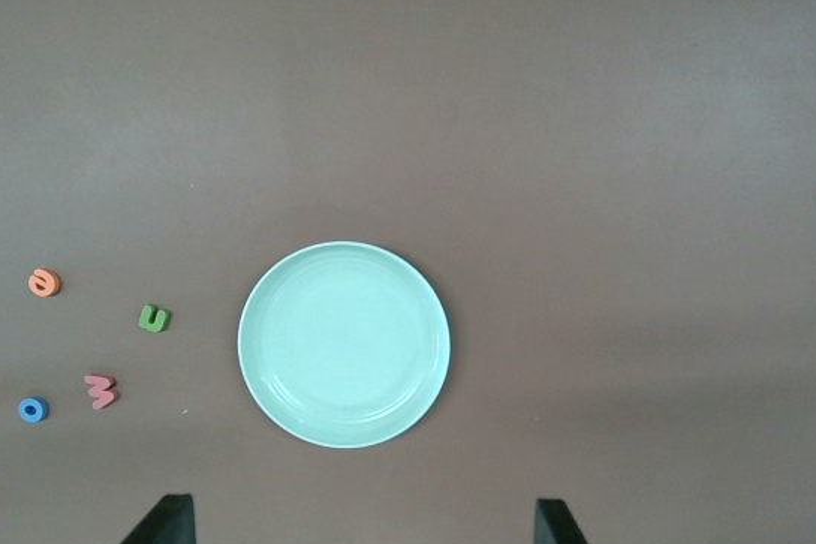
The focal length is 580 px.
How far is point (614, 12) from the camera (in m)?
0.514
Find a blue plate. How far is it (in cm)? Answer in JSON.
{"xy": [342, 331], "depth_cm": 56.1}
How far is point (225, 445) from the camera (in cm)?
58.7
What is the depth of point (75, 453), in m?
0.591
